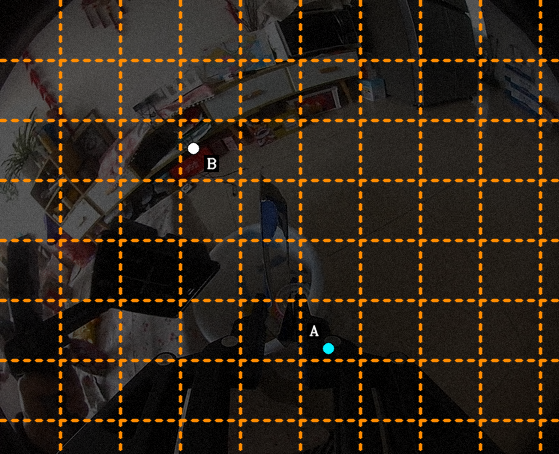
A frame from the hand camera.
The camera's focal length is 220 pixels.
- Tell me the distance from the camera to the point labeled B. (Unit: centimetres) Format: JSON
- {"answer_cm": 111.0}
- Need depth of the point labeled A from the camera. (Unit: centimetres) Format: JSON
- {"answer_cm": 7.4}
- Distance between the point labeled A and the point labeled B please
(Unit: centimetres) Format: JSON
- {"answer_cm": 132.3}
